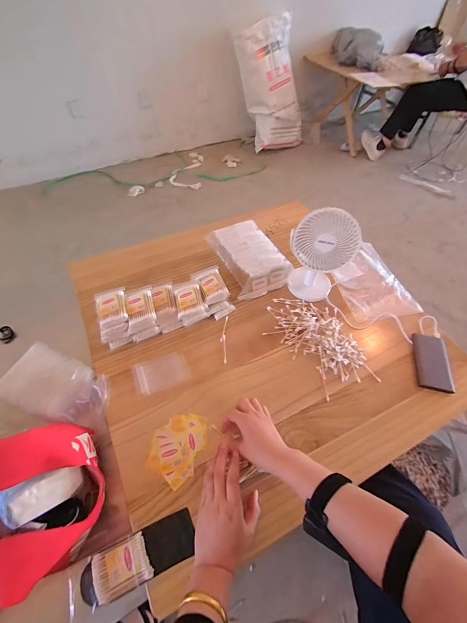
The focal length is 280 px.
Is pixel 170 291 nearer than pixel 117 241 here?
Yes

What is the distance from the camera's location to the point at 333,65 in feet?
7.06

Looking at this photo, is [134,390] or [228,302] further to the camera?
[228,302]

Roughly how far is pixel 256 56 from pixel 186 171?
0.86 m

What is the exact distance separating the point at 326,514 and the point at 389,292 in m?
0.59

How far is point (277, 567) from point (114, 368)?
0.80m

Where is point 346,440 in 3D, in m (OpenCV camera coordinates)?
(0.212, 0.242, 0.526)

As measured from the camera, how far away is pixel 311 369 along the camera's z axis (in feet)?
2.04

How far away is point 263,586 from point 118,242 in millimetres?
1538

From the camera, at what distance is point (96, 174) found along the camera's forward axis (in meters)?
1.79

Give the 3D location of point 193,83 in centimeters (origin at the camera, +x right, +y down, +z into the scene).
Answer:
(-27.3, -156.7, 192.4)

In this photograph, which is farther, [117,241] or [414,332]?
[117,241]

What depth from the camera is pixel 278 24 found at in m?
1.93

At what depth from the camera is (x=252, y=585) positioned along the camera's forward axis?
814mm

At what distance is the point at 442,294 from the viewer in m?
1.43

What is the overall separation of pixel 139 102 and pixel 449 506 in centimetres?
250.6

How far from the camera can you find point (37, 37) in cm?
142.5

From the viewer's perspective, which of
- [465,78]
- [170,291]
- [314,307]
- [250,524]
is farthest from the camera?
[465,78]

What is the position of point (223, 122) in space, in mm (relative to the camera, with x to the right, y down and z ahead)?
(-77, -1465, 2162)

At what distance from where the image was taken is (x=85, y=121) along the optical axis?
1.70m

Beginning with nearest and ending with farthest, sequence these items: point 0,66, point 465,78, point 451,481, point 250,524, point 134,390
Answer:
point 250,524, point 134,390, point 451,481, point 0,66, point 465,78

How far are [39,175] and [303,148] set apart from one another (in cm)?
194.0

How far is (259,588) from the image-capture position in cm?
81.1
